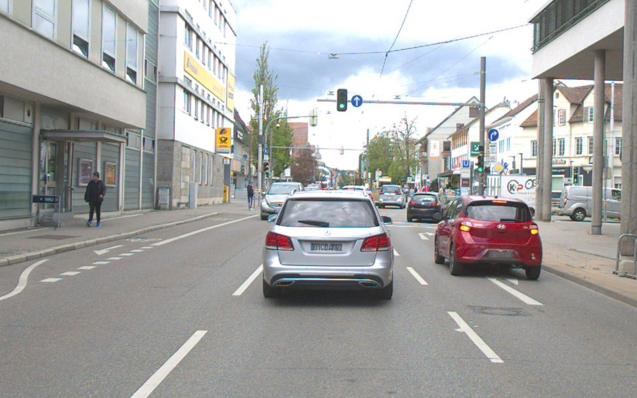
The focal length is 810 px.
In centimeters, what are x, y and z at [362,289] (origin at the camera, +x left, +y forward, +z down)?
(-56, 1028, 110)

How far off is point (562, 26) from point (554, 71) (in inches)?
138

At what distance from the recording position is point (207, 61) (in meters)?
52.5

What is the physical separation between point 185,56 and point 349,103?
10.9m

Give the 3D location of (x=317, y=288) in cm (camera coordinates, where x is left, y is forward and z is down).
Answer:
(1, 1022, 107)

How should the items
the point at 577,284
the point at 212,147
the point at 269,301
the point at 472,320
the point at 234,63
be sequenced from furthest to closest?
the point at 234,63 > the point at 212,147 > the point at 577,284 > the point at 269,301 > the point at 472,320

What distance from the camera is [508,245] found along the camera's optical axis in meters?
14.4

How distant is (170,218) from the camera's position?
3541cm

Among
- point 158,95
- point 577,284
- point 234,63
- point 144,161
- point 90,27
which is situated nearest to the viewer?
point 577,284

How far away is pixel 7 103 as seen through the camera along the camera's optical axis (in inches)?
911

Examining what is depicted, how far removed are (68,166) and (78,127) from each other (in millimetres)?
1694

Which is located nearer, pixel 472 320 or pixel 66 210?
pixel 472 320

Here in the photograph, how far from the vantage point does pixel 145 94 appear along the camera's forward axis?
35544mm

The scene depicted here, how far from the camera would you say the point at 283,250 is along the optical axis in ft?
33.9

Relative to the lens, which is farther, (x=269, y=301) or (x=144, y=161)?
(x=144, y=161)

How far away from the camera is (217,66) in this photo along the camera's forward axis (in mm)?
56626

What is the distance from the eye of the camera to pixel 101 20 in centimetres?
2946

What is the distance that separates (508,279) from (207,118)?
4051 cm

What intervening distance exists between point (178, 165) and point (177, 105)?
122 inches

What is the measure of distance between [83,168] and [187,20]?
51.7 ft

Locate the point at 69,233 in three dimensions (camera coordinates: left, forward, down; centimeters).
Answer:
(716, 2360, 95)

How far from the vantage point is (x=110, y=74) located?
98.4 ft
